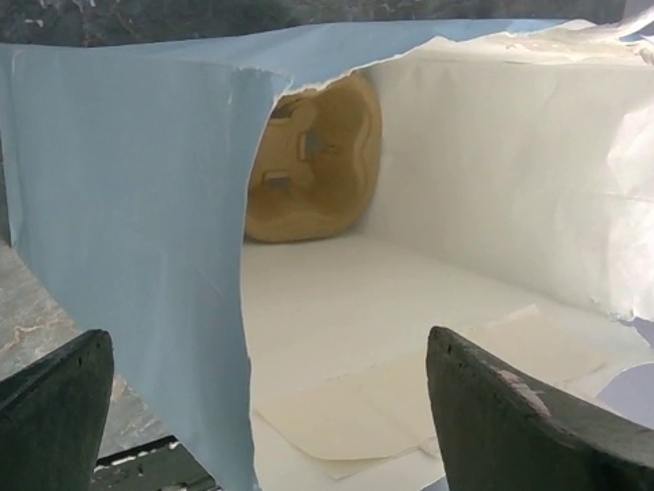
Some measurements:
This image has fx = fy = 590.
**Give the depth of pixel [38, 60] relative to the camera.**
9.5 inches

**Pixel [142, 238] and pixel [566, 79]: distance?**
8.5 inches

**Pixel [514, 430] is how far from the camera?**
3.7 inches

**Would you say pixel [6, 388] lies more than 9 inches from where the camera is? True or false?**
false

